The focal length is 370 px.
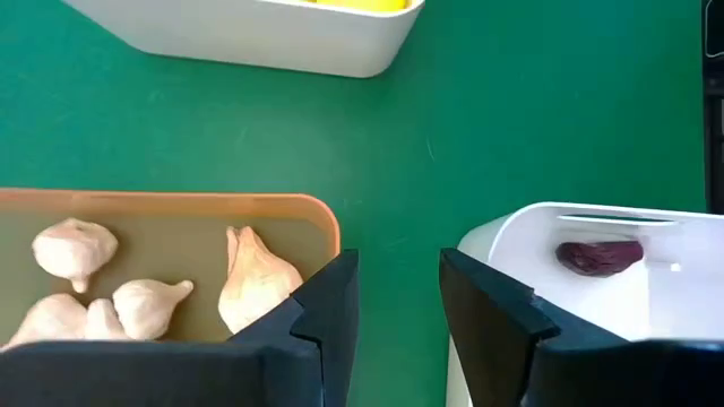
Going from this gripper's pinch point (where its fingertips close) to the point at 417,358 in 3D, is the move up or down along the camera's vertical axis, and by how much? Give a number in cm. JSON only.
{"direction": "down", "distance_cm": 7.6}

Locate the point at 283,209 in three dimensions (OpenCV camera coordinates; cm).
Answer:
(-4.8, 0.2, 21.5)

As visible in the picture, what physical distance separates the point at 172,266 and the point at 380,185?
5.36 inches

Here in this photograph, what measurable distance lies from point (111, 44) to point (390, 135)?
188mm

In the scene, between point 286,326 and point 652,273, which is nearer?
point 286,326

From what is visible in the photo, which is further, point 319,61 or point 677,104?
point 677,104

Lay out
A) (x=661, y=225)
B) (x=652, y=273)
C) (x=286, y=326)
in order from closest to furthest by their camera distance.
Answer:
(x=286, y=326) < (x=661, y=225) < (x=652, y=273)

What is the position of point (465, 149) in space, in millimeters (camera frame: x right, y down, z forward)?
(65, -37, 239)

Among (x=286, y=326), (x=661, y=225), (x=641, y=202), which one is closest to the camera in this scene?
(x=286, y=326)

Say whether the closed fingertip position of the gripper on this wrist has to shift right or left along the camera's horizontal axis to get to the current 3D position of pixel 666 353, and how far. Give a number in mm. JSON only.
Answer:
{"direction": "right", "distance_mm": 19}

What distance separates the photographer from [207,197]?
197mm

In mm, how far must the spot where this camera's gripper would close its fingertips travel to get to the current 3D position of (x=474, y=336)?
34

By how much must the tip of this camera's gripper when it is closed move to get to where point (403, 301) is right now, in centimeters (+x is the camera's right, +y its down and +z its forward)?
(1.4, 4.0, 12.0)

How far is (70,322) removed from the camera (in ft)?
0.655

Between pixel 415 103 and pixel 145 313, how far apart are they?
200 millimetres

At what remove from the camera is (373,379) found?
225 millimetres

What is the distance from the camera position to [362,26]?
0.550ft

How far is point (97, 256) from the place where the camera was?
0.200 metres

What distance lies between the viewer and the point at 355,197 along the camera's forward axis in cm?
23.3

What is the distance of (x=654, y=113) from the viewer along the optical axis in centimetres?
24.8

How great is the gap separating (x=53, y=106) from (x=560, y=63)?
330mm

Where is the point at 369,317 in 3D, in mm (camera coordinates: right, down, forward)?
(3, 68, 228)

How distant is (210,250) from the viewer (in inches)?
8.74

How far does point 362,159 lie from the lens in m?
0.235

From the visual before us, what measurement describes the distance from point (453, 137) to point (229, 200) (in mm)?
144

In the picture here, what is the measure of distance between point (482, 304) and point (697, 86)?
0.947ft
